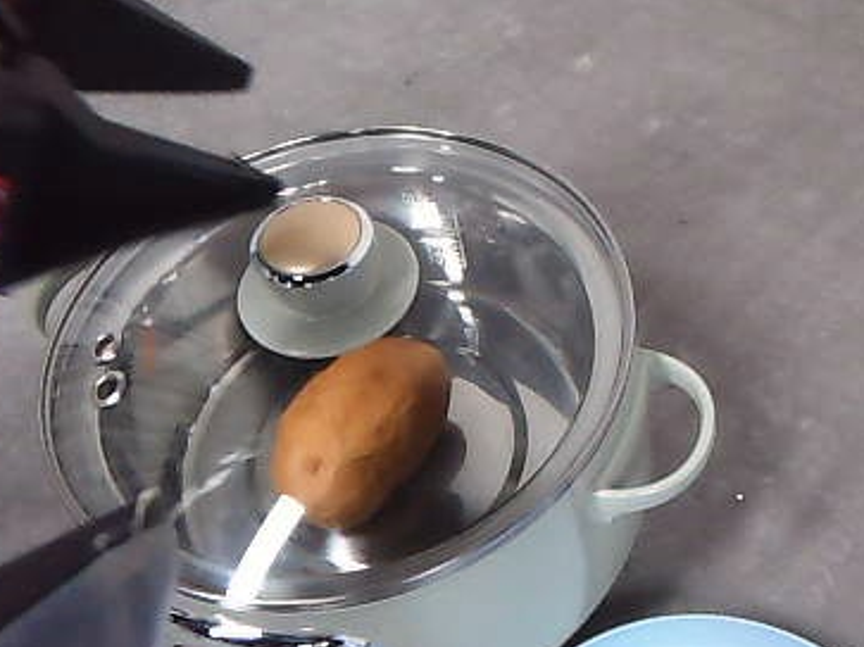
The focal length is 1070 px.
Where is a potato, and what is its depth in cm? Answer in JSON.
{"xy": [362, 424], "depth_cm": 45.3}
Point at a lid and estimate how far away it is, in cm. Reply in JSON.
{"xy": [163, 396], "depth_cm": 48.3}
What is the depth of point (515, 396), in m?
0.531
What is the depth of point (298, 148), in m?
0.489
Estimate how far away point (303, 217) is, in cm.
39.7
